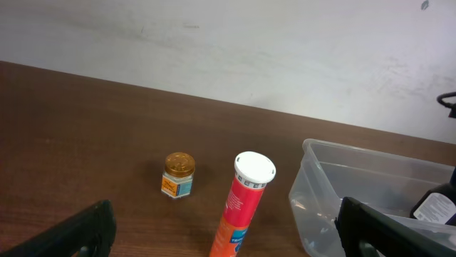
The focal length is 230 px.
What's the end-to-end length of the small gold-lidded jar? 6.1 cm
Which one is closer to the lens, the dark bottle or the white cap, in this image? the white cap
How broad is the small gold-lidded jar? 3.8 cm
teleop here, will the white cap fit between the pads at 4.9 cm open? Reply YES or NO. YES
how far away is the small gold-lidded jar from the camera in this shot 29.8 cm
